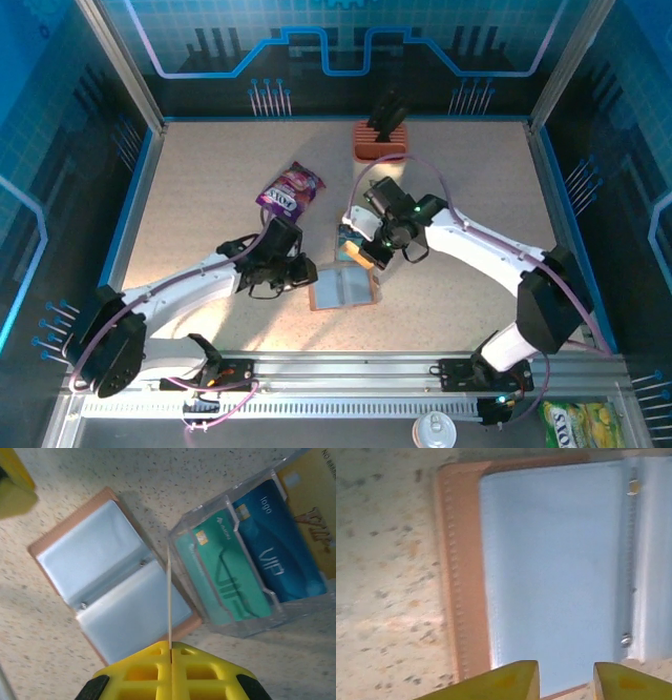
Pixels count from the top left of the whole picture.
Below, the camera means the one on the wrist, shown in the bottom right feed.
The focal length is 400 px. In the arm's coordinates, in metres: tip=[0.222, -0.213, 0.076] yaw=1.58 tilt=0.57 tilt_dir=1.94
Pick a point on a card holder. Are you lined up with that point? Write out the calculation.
Card holder: pixel (571, 568)
Where the gripper would land: (483, 594)
Error right in the picture ~ 0.033 m
Error up in the picture ~ 0.005 m
Picture right, in the arm's axes = (cos(yaw), sin(yaw)) = (cos(1.58), sin(1.58)) = (-0.009, 1.000)
Picture up, in the arm's axes = (-sin(yaw), cos(yaw)) = (-1.000, -0.009)
Move = error right * picture right + error up * picture up = 0.033 * (-0.009, 1.000) + 0.005 * (-1.000, -0.009) = (-0.005, 0.033) m
Target = tip + move = (0.222, -0.213) + (-0.005, 0.033) = (0.217, -0.180) m
Distance to move = sqrt((-0.005)**2 + 0.033**2) = 0.033 m
Lined up (within 0.02 m)? 0.033 >= 0.02, so no
